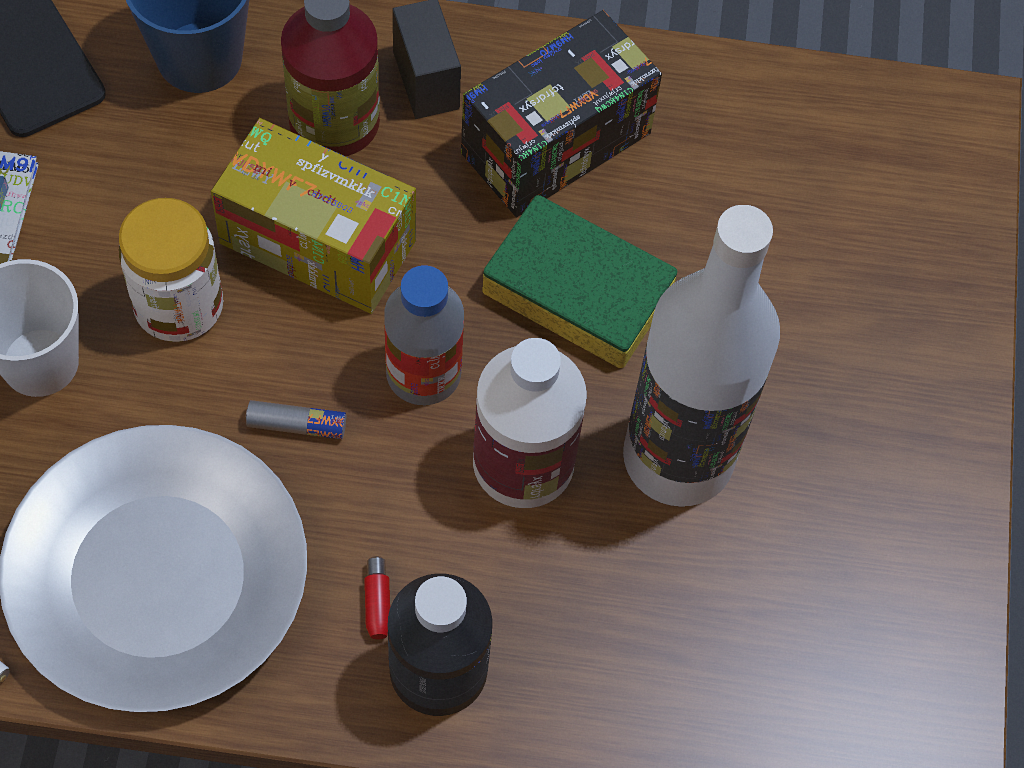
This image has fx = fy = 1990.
(1) What is the longest measurement of the box located at (315, 215)? Reply in plain English.
Solution: Measured along its longest side, the box located at (315, 215) is about 0.14m.
(2) Determine whether the bottle located at (423, 337) is narrower than 0.1m. True or false?
Solution: True
(3) Width of the box located at (315, 215) please. Reply in plain English.
Solution: The physical width of the box located at (315, 215) comes out to 0.09m.
(4) I want to know how far the plate is from the camera. Reply in plain English.
Solution: Measured from the camera, the plate is 1.29m away.
(5) Camera distance of the bottle located at (423, 337)? Reply in plain English.
Solution: The bottle located at (423, 337) appears at a camera distance of 1.28m.
(6) please estimate depth for the battery located at (296, 419)
Reply in plain English.
Solution: In this image, the depth of the battery located at (296, 419) is roughly 1.33m.
